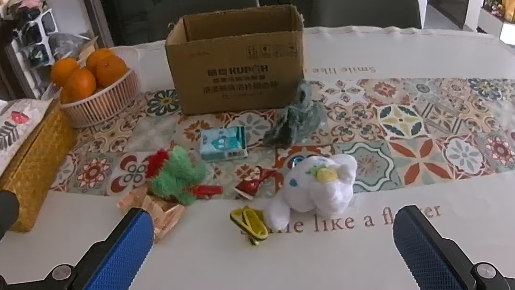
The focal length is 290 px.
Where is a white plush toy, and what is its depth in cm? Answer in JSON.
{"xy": [319, 184], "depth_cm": 33.9}
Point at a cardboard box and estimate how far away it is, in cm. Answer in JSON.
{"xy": [229, 60], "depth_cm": 47.0}
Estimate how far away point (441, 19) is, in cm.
292.6
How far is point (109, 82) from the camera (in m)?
0.530
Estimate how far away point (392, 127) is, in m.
0.486
